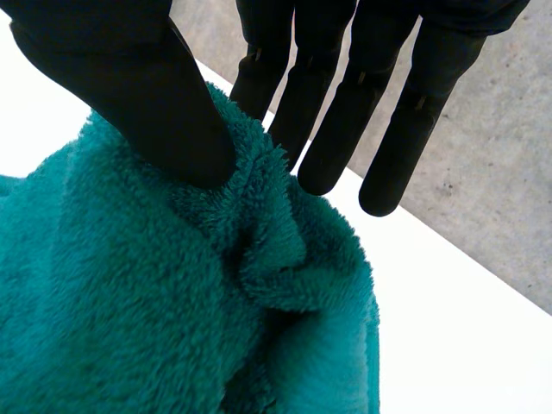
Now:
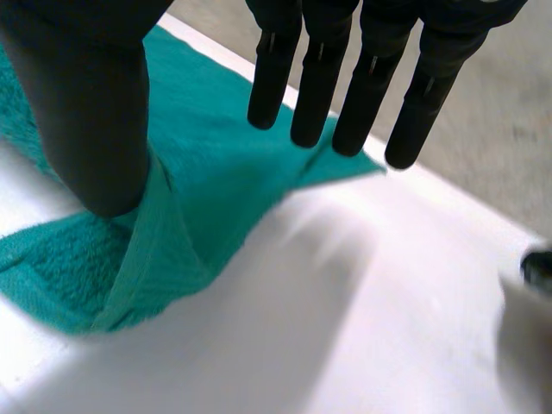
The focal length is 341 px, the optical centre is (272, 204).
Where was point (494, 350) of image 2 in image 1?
out of view
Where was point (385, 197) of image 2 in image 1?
[465, 322]
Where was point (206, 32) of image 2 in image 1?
hidden
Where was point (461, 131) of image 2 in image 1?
[526, 242]
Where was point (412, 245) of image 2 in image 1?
[498, 382]
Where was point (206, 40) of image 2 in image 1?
hidden
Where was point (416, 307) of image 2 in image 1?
out of view
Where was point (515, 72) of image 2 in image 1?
out of view
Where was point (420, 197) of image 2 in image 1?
[492, 315]
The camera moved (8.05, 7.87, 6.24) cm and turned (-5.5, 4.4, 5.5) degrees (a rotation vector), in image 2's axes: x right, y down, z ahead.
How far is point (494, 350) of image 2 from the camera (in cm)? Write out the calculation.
In image 1: out of view, so can't triangulate
Depth by eye: about 20.4 cm
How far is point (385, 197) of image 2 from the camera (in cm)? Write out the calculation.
In image 1: (465, 322)
Lens distortion: small
With the camera's turn undone = (465, 322) rotated by (5.5, -4.4, -5.5) degrees = (436, 266)
Shift in y = 266 - 197 = 69 px
Pixels from centre = 266 - 204 = 62 px
Depth = (focal length * move down - pixels from centre * move ahead) / shift = (341 * 7.87 - 62 * 6.24) / 69 = (2683.67 - 386.88) / 69 = 2296.79 / 69 = 33.3 cm
